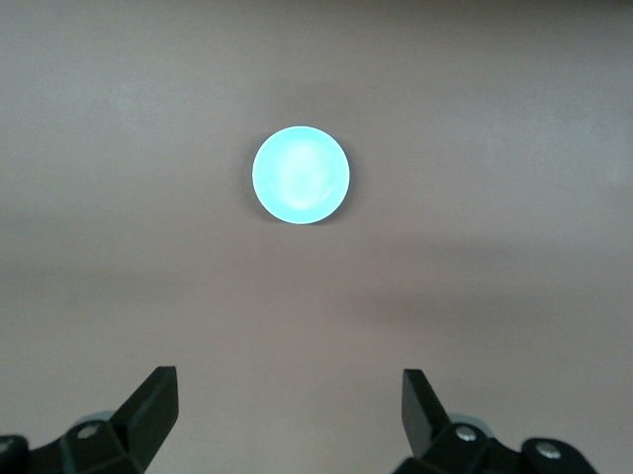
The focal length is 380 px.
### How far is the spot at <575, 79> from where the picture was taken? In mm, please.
496 millimetres

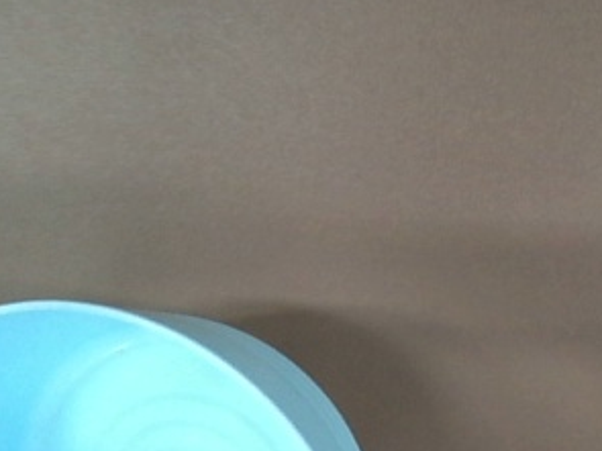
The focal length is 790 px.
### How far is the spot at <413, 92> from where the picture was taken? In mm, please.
205 millimetres

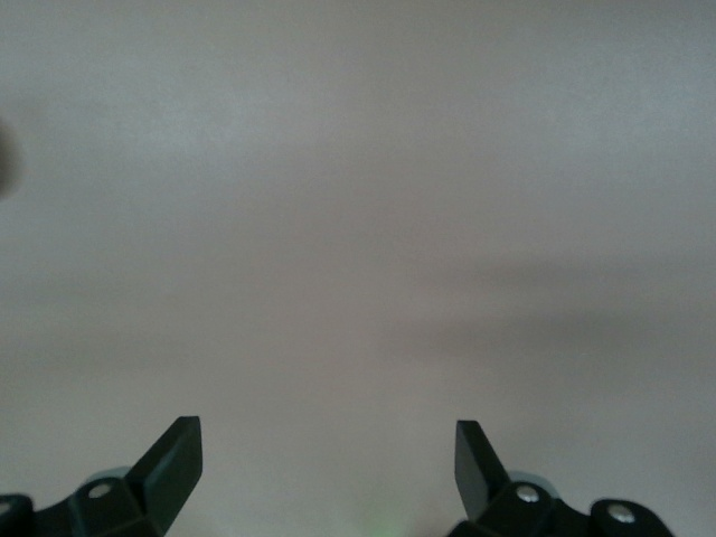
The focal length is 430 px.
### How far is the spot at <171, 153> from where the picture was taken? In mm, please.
527 millimetres

